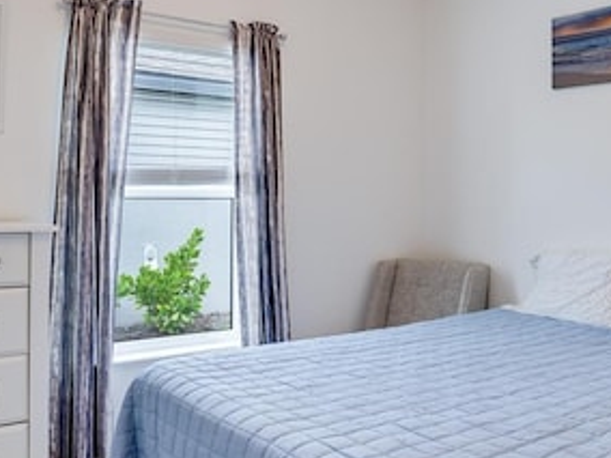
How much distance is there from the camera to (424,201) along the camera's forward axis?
4.38 metres

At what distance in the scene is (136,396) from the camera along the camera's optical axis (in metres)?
2.35

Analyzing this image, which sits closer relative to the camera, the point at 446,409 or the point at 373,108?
the point at 446,409

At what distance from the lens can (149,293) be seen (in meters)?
3.60

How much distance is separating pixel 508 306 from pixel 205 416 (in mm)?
2120

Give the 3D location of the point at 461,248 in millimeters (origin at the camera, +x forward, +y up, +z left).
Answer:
(4121, -112, -949)

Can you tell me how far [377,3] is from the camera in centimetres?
413

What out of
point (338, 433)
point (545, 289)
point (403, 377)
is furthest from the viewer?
point (545, 289)

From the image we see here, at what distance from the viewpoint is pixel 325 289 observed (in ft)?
13.2

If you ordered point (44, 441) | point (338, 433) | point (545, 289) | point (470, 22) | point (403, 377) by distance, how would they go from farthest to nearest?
point (470, 22) → point (545, 289) → point (44, 441) → point (403, 377) → point (338, 433)

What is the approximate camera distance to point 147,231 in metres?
3.58

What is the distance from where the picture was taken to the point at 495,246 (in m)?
3.90

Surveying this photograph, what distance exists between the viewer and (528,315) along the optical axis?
328 cm

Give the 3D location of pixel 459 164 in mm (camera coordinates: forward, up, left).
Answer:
(4114, 396, -940)

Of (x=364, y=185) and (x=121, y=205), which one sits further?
(x=364, y=185)

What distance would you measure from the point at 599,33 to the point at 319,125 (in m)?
1.58

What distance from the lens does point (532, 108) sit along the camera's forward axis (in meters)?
3.64

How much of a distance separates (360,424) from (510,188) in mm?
2324

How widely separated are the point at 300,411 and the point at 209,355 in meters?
0.66

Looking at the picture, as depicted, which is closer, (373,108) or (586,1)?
(586,1)

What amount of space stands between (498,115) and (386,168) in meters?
0.76

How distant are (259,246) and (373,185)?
897 mm

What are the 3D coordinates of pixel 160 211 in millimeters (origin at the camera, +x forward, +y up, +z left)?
(3607, 96, 729)
